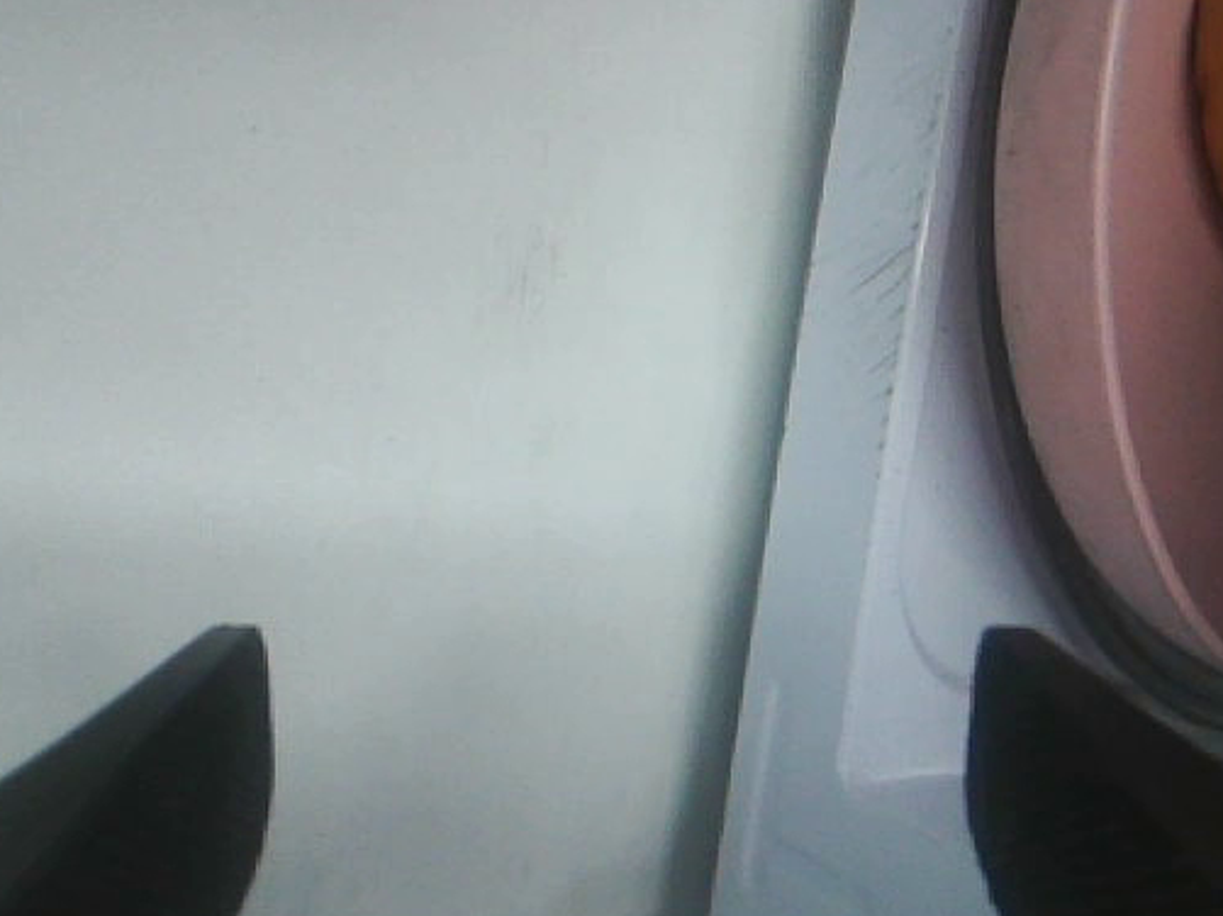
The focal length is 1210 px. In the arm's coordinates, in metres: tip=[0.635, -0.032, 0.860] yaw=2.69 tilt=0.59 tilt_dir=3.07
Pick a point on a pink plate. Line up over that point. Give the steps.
Pink plate: at (1219, 427)
Where the gripper would land: (290, 498)
Offset right in the picture ≈ 0.187 m
Offset up in the picture ≈ 0.003 m
Picture right, in the arm's axes = (cos(yaw), sin(yaw)) = (cos(2.69), sin(2.69)) = (-0.900, 0.436)
Picture up, in the arm's axes = (-sin(yaw), cos(yaw)) = (-0.436, -0.900)
Move = offset right × picture right + offset up × picture up = 0.187 × (-0.900, 0.436) + 0.003 × (-0.436, -0.900) = (-0.170, 0.079) m
Target = tip + move = (0.635, -0.032) + (-0.170, 0.079) = (0.465, 0.047) m
Length of the move = √((-0.170)² + 0.079²) = 0.187 m
Lined up before moving (within 0.02 m)? 0.187 ≥ 0.02, so no
